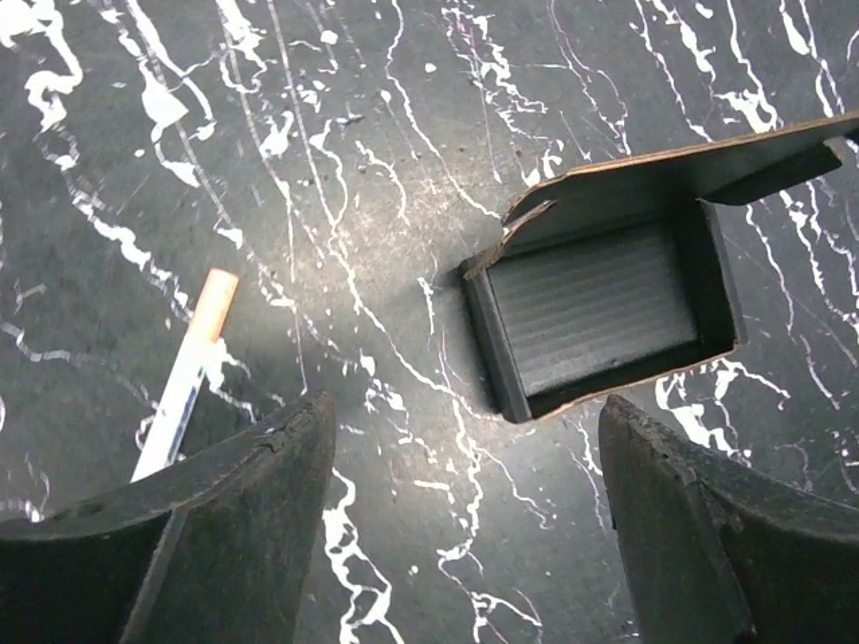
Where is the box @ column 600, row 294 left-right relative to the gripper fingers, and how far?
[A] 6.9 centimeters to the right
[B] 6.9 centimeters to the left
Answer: A
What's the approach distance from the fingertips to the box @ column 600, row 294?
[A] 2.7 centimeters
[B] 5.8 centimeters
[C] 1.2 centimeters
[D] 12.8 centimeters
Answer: D
